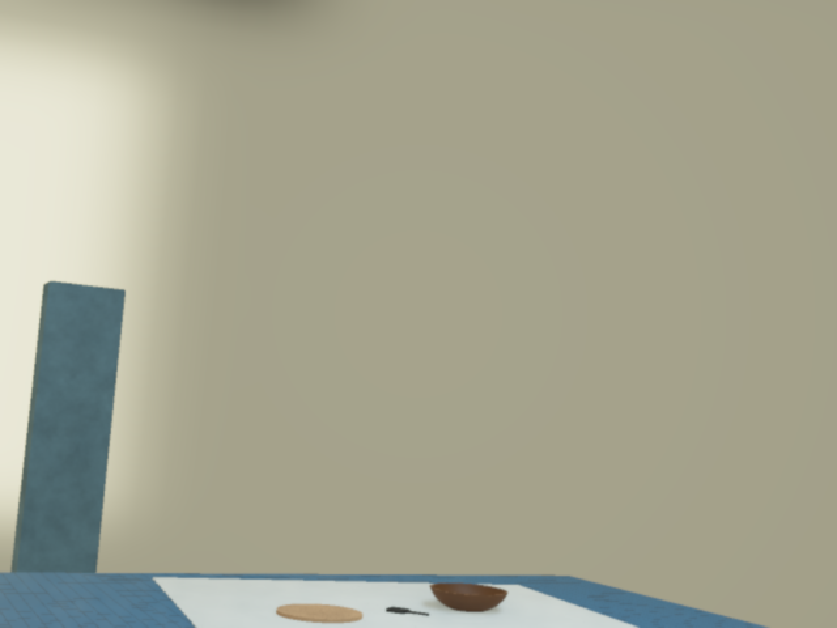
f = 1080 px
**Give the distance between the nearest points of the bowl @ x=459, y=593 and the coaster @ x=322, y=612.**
10 cm

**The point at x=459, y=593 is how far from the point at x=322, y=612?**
21 cm

